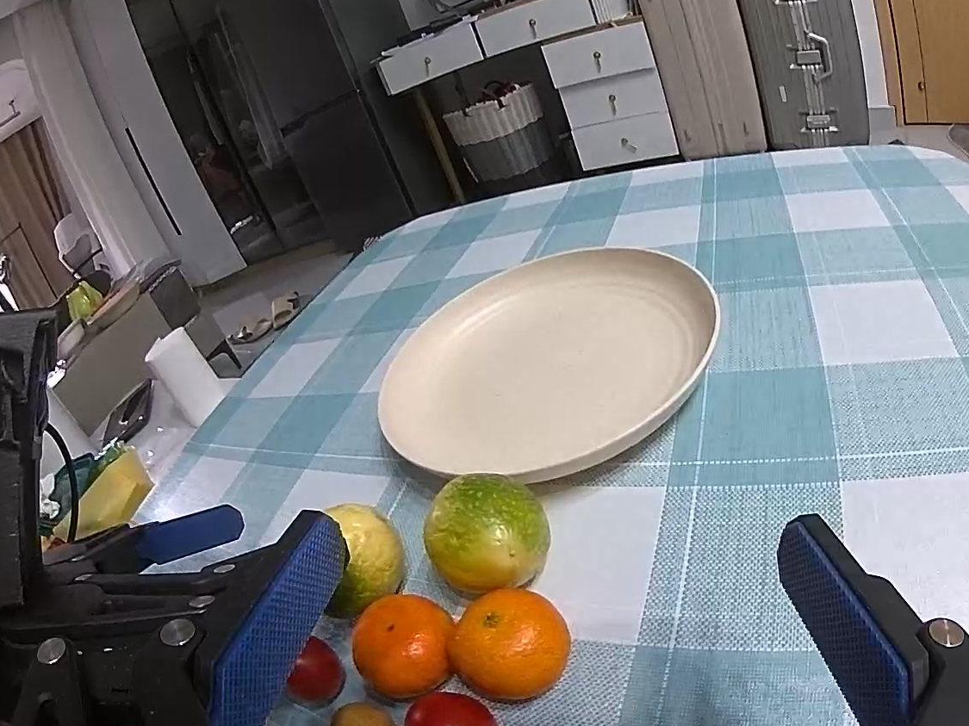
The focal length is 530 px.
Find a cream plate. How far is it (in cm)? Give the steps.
Location: (549, 363)
Edge pixels: (380, 429), (719, 306)
Size in the image = √((719 − 380)² + (429 − 306)²) = 361 px
Real size ≈ 19.8 cm
Distance = focal length × real size / size in the image = 530 × 19.8 / 361 = 29.1 cm
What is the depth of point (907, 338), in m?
0.243
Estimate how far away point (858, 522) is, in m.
0.180
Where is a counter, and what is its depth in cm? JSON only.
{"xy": [924, 328], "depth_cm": 24.4}
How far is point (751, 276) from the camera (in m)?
0.334
